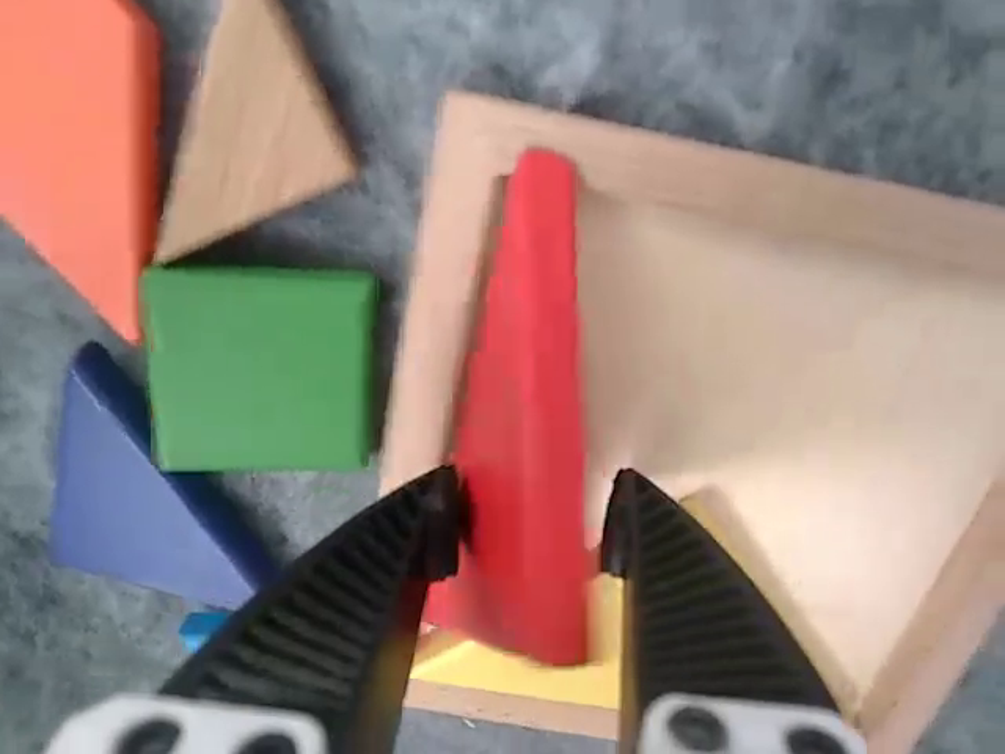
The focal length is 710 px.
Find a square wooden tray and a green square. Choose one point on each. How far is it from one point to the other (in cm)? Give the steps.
Square wooden tray: pixel (793, 322), depth ≈ 12.4 cm
Green square: pixel (259, 354), depth ≈ 11.9 cm
Difference across the image ≈ 9.1 cm
Depth difference = 12.4 - 11.9 = 0.5 cm
Total distance = sqrt(difference across the image^2 + depth difference^2) = sqrt(9.1^2 + 0.5^2) = 9.1 cm
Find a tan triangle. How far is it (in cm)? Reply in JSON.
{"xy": [263, 145], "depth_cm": 10.7}
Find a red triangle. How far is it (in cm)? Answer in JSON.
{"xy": [531, 478], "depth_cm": 9.8}
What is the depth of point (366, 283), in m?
0.12
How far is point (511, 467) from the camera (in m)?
0.10
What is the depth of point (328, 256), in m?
0.12
